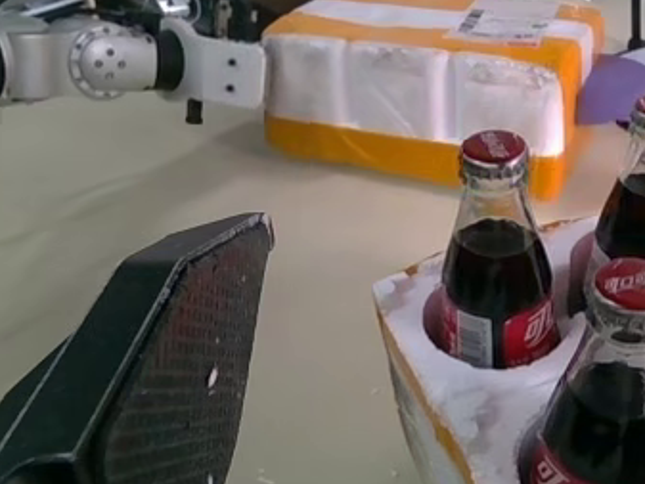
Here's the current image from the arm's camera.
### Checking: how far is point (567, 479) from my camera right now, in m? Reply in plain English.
Point (567, 479) lies at roughly 0.237 m from the camera.

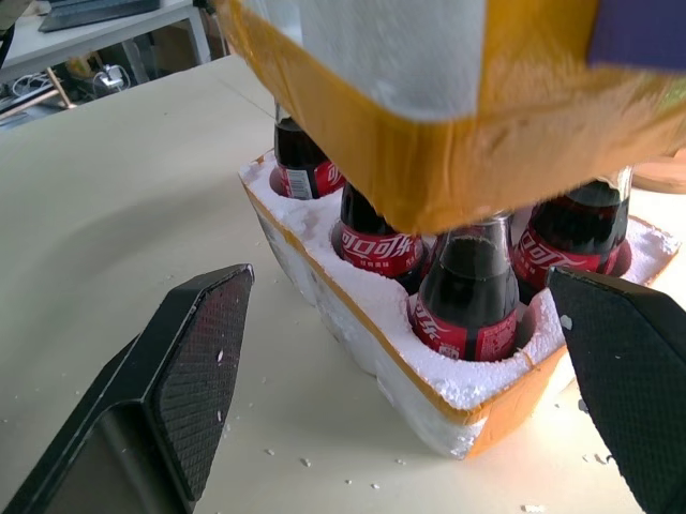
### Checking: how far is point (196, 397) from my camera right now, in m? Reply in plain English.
Point (196, 397) lies at roughly 0.069 m from the camera.

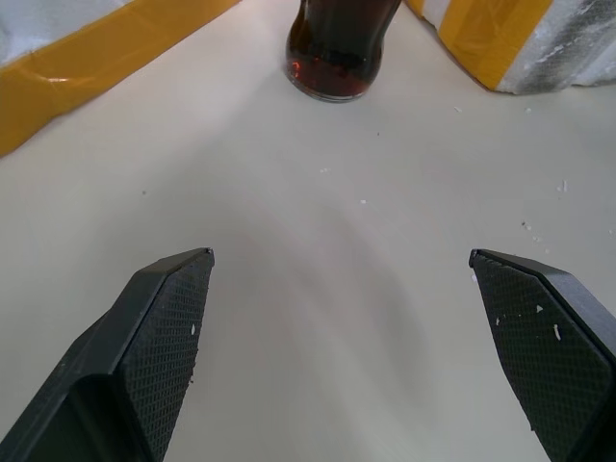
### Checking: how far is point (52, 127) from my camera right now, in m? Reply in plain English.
Point (52, 127) lies at roughly 0.161 m from the camera.

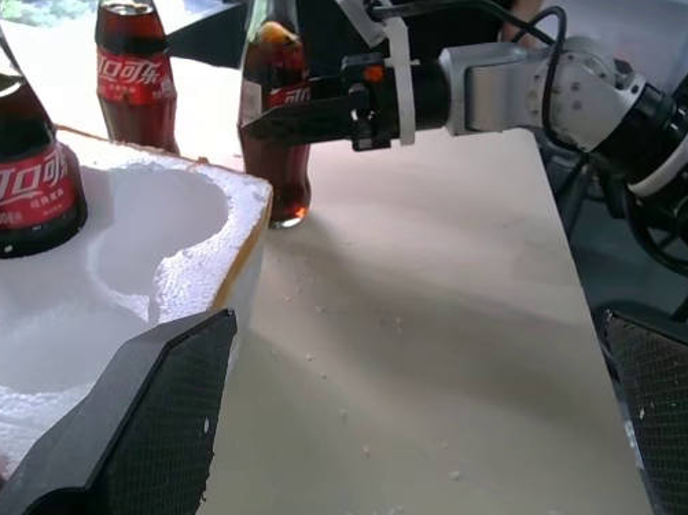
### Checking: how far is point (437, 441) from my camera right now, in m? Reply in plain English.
Point (437, 441) lies at roughly 0.285 m from the camera.

